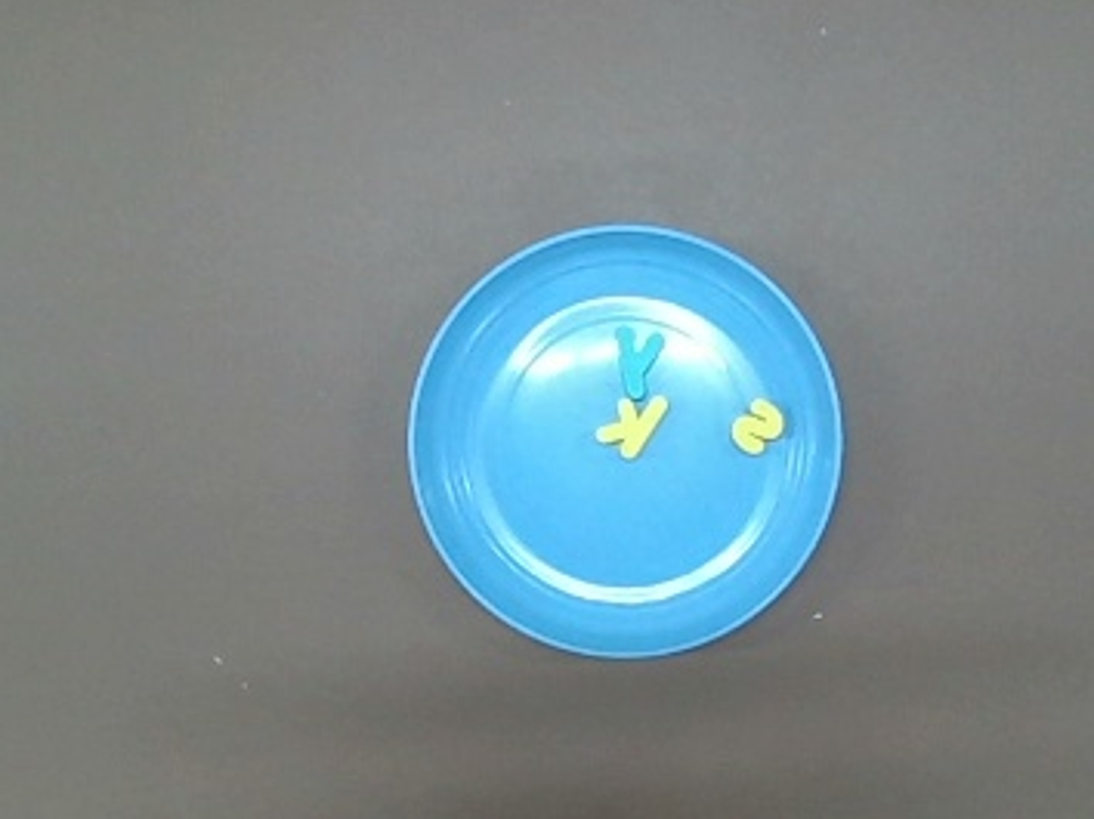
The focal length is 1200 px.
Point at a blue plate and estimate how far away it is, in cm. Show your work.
Position in the image: (625, 412)
Edges: (473, 289), (777, 593)
Span in pixels = √((777 - 473)² + (593 - 289)²) = 430 px
Physical span ≈ 19.6 cm
Distance from the camera = focal length × physical span / span in pixels = 1200 × 19.6 / 430 = 54.7 cm
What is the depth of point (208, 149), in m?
0.569
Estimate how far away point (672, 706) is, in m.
0.577
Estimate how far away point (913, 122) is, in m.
0.553
